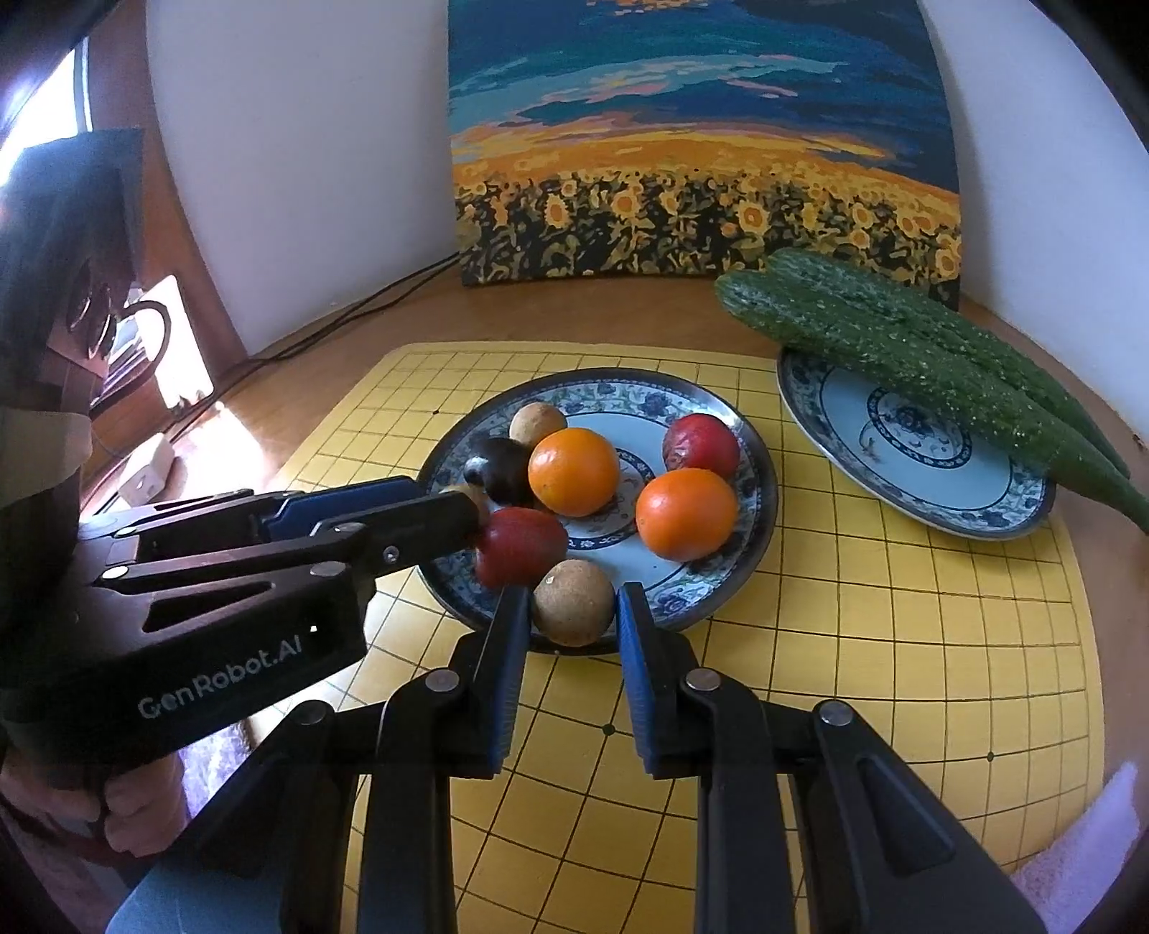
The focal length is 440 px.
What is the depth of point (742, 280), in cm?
20.5
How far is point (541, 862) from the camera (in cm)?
9.2
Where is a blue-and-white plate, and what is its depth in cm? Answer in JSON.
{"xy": [935, 471], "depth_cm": 15.9}
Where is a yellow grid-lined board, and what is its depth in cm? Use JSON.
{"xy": [859, 640], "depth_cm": 12.3}
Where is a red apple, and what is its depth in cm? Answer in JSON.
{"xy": [700, 439], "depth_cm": 15.5}
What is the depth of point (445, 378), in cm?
27.2
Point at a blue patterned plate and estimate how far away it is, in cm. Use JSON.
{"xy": [632, 407], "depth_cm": 21.4}
